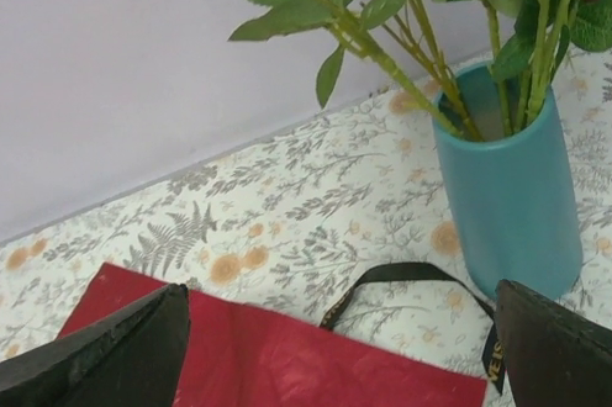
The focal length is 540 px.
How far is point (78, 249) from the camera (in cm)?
74.4
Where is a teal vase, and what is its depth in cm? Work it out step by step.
Position in the image: (507, 174)
Edge pixels: (448, 194), (570, 171)
Span in the image = √((570 − 448)² + (194 − 171)²) = 124 px
Physical span ≈ 7.9 cm
Distance from the camera = focal length × physical span / span in the image = 540 × 7.9 / 124 = 34.4 cm
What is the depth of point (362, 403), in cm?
46.5
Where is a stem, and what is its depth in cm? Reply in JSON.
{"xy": [494, 17], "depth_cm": 30.5}
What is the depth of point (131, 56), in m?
0.61
